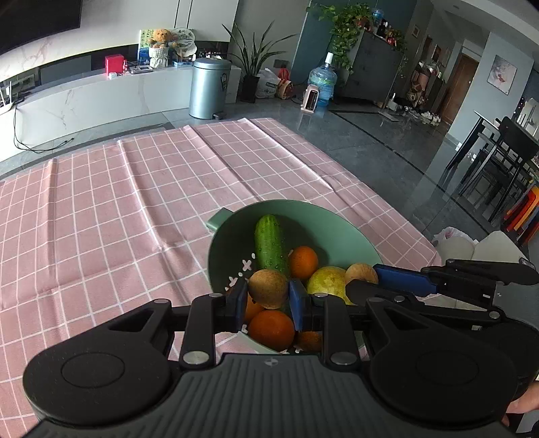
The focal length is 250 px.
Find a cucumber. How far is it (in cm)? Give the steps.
Position in the image: (268, 243)
Edge pixels: (255, 252), (284, 246)
Size in pixels = √((284 - 255)² + (252 - 246)²) = 30 px
True size ≈ 3.3 cm
Distance from the camera = focal length · true size / size in pixels = 250 · 3.3 / 30 = 27.5 cm
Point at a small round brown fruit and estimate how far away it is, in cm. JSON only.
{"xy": [268, 288], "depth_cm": 14.3}
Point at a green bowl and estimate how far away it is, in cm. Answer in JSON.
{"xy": [323, 222], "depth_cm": 32.2}
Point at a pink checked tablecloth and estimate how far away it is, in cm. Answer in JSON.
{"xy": [101, 209], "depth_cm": 33.2}
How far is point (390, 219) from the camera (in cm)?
48.1
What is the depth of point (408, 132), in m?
2.65
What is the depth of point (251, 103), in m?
1.91
